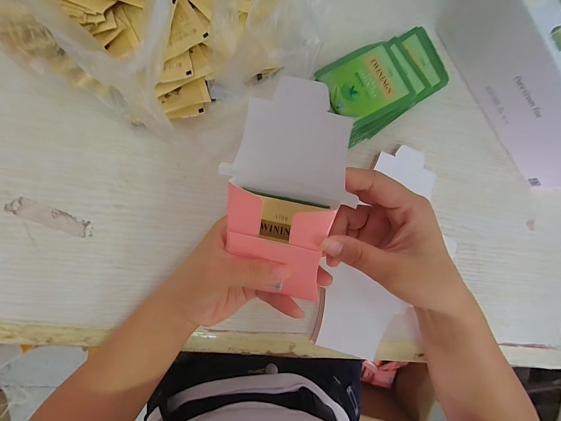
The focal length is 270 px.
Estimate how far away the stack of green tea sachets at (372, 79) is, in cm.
26.6
